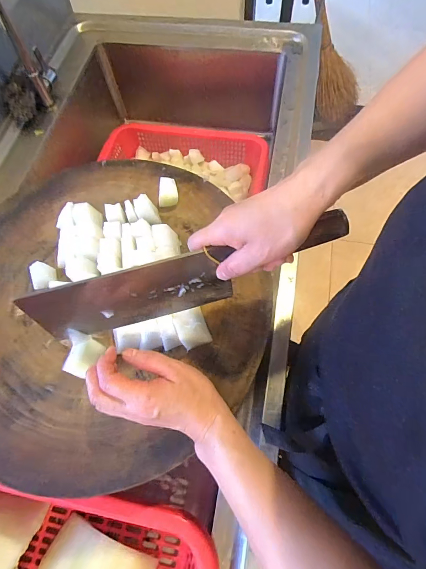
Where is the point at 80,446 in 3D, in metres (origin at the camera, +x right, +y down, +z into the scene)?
(-0.149, 0.182, 0.362)

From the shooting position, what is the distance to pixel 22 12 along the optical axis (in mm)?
923

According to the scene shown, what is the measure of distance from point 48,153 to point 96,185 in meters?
0.28

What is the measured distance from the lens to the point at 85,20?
2.853ft

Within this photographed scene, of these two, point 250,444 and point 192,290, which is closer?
point 250,444

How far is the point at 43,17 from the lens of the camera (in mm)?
949

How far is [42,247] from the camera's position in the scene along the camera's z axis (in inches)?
18.66

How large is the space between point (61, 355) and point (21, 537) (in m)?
0.32

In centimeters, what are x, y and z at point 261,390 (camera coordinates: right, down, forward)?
(7.0, 15.4, 46.6)

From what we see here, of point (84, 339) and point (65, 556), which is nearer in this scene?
point (84, 339)

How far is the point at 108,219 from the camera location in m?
0.45

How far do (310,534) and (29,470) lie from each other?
0.30m

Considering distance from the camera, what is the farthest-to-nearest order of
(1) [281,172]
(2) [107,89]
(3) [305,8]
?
(3) [305,8] → (2) [107,89] → (1) [281,172]

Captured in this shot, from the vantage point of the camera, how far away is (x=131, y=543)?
1.668 feet

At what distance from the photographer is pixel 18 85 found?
70.0cm

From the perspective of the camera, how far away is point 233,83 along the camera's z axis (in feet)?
3.12

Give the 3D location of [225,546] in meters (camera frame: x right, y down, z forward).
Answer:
(0.016, 0.327, 0.401)

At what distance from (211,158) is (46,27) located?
2.142 feet

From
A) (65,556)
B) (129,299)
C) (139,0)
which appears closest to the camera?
(129,299)

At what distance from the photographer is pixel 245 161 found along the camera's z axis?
35.13 inches

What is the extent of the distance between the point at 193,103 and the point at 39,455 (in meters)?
1.03

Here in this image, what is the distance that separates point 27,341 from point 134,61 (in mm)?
838

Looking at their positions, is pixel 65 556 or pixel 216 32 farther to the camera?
pixel 216 32
